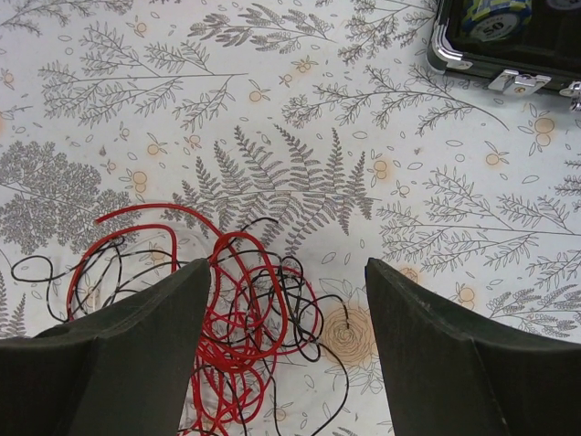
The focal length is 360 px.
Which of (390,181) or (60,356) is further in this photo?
(390,181)

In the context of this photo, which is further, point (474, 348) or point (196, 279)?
point (196, 279)

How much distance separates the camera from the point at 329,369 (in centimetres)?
25.7

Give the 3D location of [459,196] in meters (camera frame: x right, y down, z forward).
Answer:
(0.120, -0.016, 0.254)

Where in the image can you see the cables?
(239, 310)

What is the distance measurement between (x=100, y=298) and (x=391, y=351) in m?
0.24

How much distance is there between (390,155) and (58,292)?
275 mm

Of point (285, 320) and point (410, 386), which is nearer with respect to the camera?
point (410, 386)

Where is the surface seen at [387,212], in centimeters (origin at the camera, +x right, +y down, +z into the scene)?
(7.0, -0.4, 25.8)

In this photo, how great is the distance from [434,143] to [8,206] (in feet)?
1.09

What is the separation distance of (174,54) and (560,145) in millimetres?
290

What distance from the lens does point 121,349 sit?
73 mm

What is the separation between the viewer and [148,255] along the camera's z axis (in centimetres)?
27.2

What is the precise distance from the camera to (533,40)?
22.5cm

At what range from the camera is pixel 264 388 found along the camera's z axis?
0.851 ft

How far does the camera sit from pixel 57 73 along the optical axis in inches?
11.20

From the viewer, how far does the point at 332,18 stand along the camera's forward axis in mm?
266

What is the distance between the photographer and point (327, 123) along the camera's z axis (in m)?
0.26
